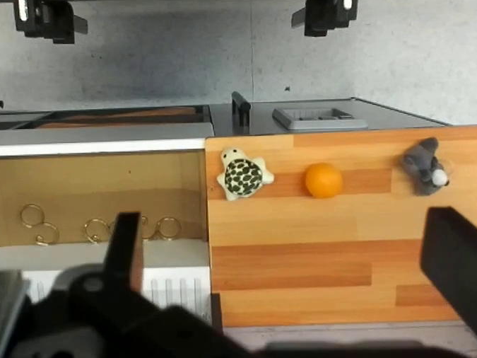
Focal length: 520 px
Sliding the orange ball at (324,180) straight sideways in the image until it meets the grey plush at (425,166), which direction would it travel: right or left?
right
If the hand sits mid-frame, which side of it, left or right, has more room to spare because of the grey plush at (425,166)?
left
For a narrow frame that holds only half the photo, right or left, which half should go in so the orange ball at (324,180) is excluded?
left
